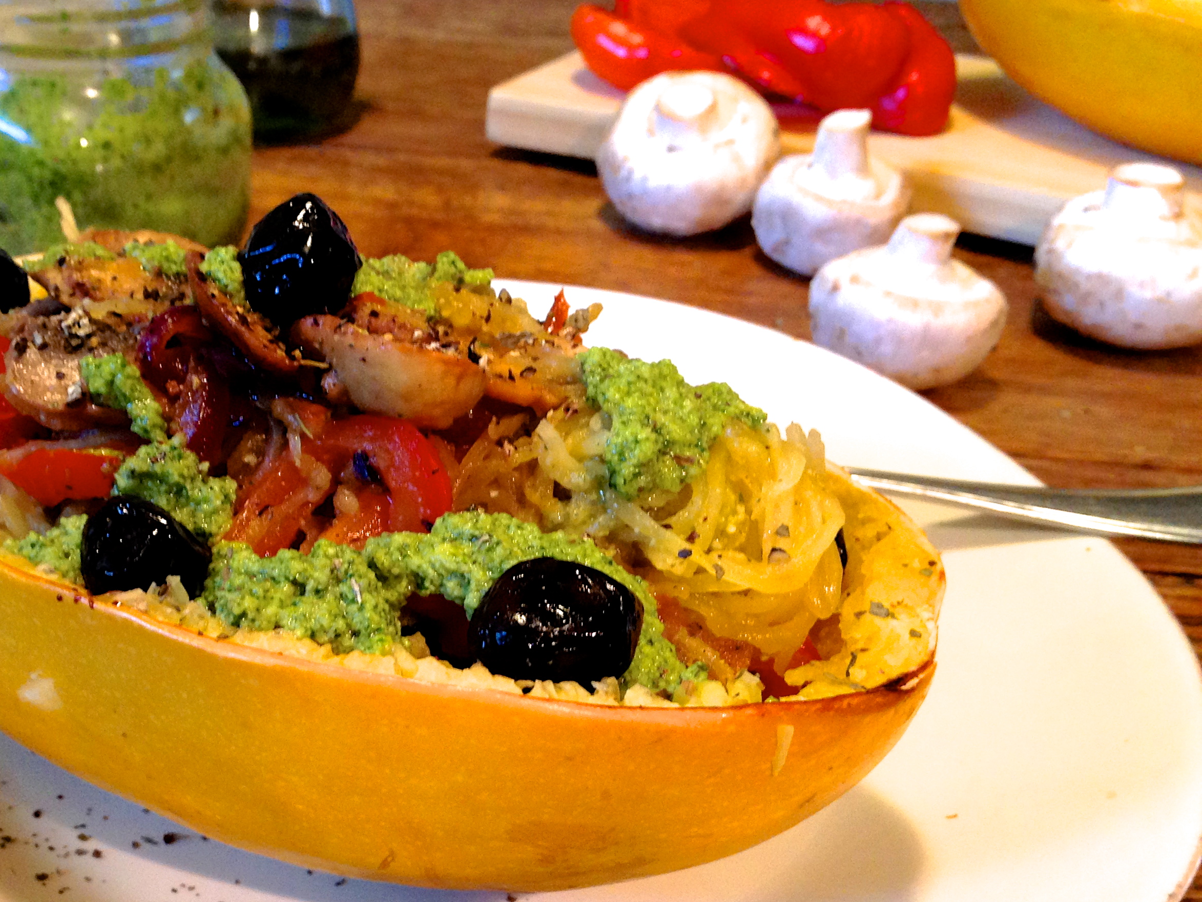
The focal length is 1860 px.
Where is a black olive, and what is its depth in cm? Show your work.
Position in the image: (555, 623)
Edges: (470, 624), (644, 621)
Apparent size = √((644 − 470)² + (624 − 621)²) = 174 px
True size ≈ 2.6 cm
Depth = focal length × true size ÷ apparent size = 1860 × 2.6 ÷ 174 = 27.8 cm
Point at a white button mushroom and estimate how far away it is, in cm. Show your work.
Position in the image: (908, 306)
Edges: (808, 293), (1003, 320)
Apparent size = √((1003 − 808)² + (320 − 293)²) = 197 px
True size ≈ 5.0 cm
Depth = focal length × true size ÷ apparent size = 1860 × 5.0 ÷ 197 = 47.2 cm
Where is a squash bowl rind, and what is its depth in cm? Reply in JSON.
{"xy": [316, 718], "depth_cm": 27.6}
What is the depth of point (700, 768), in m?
0.28
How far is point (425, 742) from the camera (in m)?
0.27
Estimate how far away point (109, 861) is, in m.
0.32
